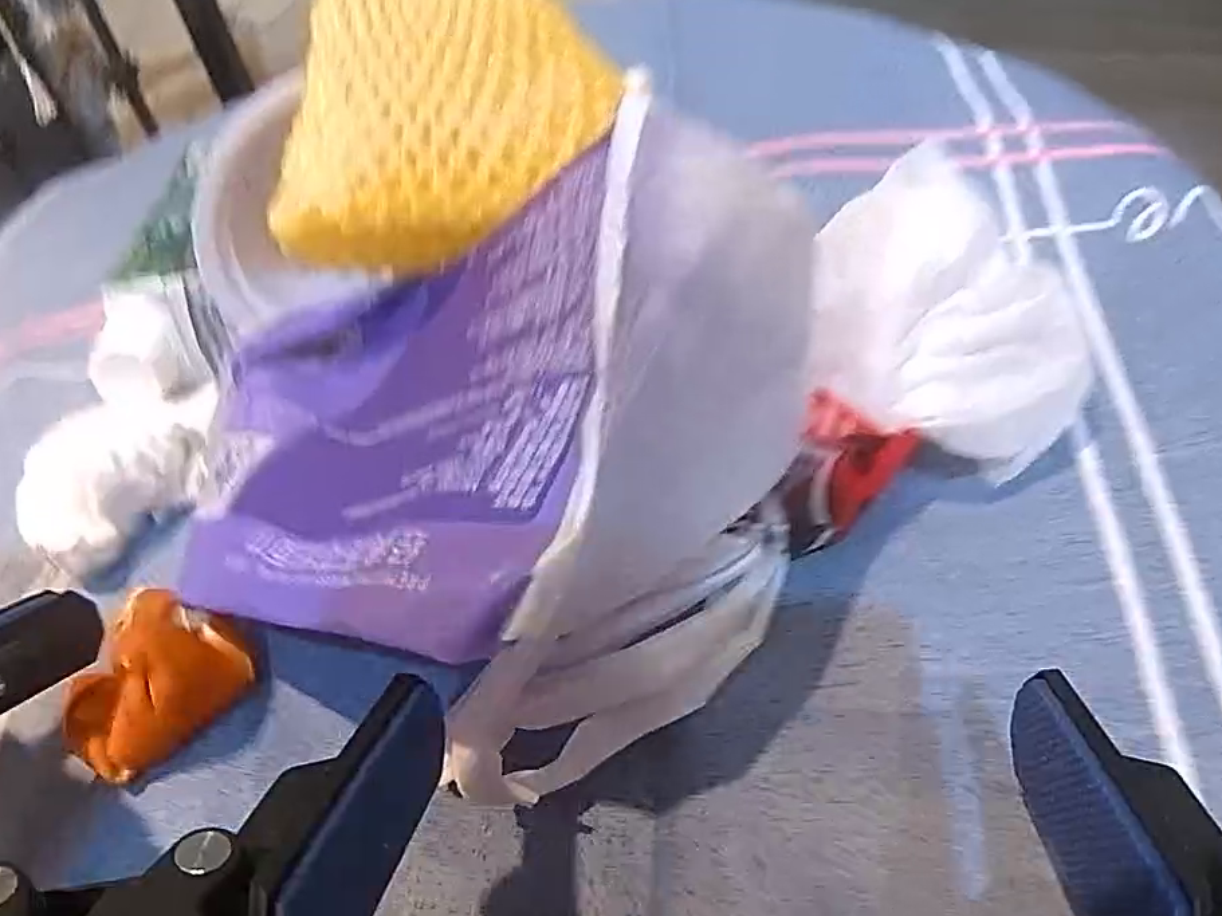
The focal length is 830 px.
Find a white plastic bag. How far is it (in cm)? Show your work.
Location: (946, 335)
Endpoints: (832, 218), (1044, 450)
Apparent span = √((1044 − 832)² + (450 − 218)²) = 314 px
Physical span ≈ 6.8 cm
Distance = focal length × physical span / apparent span = 830 × 6.8 / 314 = 18.0 cm
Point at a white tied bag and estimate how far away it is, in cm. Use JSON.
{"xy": [627, 644], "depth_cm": 14.1}
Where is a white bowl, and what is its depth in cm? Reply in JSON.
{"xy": [254, 280], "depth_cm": 20.0}
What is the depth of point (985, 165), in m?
0.239
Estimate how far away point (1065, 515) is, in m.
0.165
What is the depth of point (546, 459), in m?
0.110
